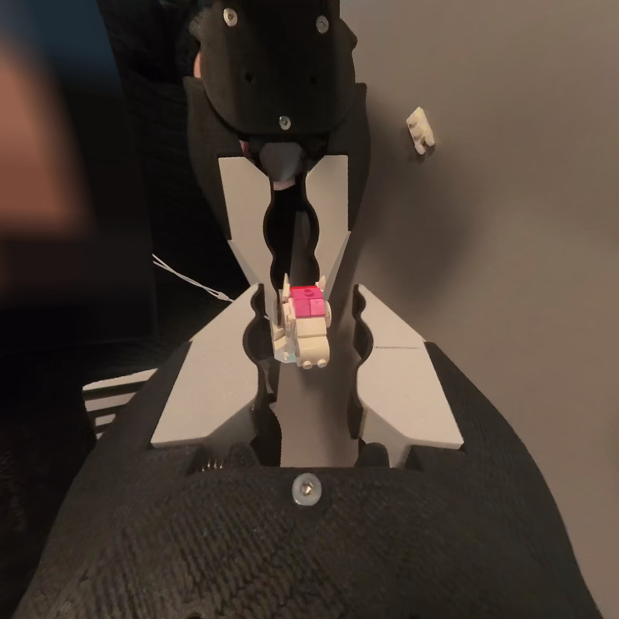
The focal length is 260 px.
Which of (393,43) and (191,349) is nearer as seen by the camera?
(191,349)

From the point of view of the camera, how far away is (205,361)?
85 mm

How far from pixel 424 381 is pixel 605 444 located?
0.061 meters

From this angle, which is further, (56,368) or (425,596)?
(56,368)

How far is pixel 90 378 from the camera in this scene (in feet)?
0.874

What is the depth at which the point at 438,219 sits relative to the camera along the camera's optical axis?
0.408ft

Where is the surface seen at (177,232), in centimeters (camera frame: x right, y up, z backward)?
(-12.1, 7.0, -23.7)

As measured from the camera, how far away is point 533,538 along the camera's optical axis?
4.7cm

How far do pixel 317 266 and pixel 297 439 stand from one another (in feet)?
0.561

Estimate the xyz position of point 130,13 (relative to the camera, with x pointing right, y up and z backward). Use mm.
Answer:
(-146, 242, -212)

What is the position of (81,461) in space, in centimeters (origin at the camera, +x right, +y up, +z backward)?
(-19.4, -13.0, -22.1)

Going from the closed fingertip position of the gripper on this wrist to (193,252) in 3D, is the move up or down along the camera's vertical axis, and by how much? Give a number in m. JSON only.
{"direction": "up", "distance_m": 0.040}

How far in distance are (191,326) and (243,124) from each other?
0.208m

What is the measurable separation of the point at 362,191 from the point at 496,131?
63 millimetres

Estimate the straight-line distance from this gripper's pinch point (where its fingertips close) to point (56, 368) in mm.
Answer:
248

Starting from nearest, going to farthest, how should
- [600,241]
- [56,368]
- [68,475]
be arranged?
[600,241], [68,475], [56,368]

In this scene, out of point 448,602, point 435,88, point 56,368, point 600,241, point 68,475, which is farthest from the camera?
point 56,368

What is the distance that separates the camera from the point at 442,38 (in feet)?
0.397

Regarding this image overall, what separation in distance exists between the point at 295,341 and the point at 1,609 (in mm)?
253

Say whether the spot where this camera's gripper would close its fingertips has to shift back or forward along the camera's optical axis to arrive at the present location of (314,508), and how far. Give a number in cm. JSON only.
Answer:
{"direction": "back", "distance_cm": 10.5}

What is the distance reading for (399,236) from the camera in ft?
0.470

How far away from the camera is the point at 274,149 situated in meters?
0.149

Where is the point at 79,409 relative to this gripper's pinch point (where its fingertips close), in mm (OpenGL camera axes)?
(-212, -106, -87)

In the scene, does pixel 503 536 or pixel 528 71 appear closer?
pixel 503 536

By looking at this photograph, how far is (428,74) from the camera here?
127mm

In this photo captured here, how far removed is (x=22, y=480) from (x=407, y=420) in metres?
0.279

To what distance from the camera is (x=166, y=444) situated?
0.203 ft
